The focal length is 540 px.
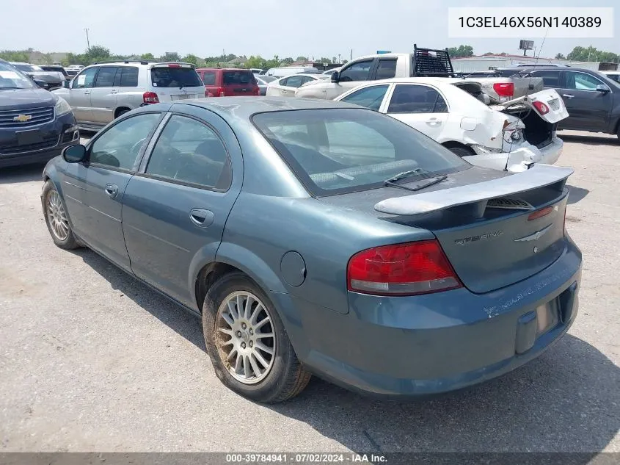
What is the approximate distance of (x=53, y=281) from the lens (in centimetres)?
446

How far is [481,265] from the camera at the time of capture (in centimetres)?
237

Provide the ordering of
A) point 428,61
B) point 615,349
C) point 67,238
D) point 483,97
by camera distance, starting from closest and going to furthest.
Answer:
point 615,349 < point 67,238 < point 483,97 < point 428,61

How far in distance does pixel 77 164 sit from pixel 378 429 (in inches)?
127

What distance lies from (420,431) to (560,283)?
1.01m

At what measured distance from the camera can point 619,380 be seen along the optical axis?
10.1 feet

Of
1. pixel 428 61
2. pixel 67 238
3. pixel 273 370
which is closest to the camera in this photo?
pixel 273 370

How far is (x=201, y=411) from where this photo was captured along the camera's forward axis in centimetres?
283

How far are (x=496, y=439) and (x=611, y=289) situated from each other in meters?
2.35

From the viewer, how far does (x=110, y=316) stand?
152 inches

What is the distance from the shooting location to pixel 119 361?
3.29 meters

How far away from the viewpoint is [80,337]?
3.57 metres

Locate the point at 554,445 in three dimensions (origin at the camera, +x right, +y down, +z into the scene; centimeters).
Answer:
(116, 101, 255)

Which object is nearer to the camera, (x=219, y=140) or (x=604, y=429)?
(x=604, y=429)

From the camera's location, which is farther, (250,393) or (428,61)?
(428,61)

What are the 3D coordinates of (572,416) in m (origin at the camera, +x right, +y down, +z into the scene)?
(1.35, 0.95, 2.76)

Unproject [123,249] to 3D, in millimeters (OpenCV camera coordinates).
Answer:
(-1318, 119, 3791)

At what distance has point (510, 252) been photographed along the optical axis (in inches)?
97.4

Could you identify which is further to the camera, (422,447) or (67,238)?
(67,238)

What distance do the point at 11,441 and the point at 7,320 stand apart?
1424mm

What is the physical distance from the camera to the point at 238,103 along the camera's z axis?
3412mm

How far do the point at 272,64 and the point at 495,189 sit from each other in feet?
246

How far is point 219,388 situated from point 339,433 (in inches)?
30.2
